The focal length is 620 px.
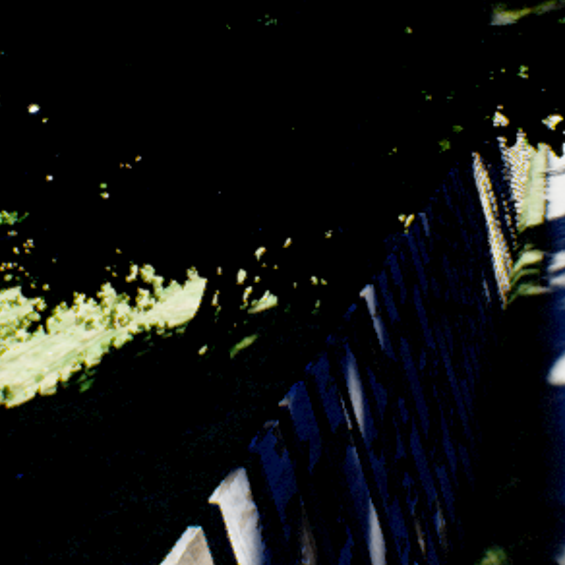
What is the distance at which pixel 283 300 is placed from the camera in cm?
372

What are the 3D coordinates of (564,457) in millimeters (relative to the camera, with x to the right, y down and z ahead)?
(1337, 779, 3252)

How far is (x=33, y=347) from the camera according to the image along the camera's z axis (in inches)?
352

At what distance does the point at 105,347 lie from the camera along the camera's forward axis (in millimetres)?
7810

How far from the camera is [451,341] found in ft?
11.4

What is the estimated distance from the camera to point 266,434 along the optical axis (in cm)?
166

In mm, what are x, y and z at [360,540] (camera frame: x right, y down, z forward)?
(231, 740, 2095)

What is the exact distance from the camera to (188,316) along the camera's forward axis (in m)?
8.05

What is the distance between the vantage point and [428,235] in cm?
349

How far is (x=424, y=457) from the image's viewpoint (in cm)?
273

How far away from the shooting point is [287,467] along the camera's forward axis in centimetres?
173

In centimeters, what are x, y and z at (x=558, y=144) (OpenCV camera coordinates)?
(185, -96, 411)
